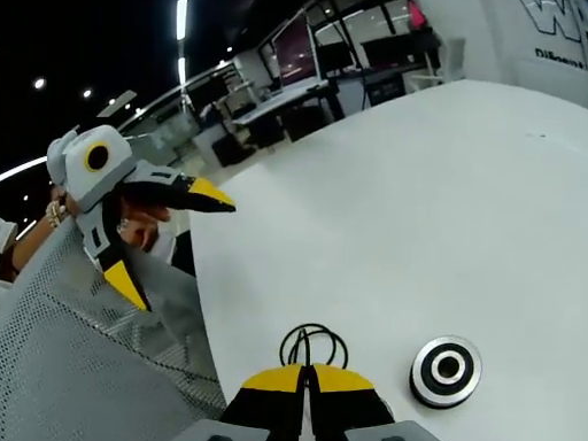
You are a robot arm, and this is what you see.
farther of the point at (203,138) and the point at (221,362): point at (203,138)
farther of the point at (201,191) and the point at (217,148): point at (217,148)
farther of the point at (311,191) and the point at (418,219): point at (311,191)
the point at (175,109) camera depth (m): 4.67
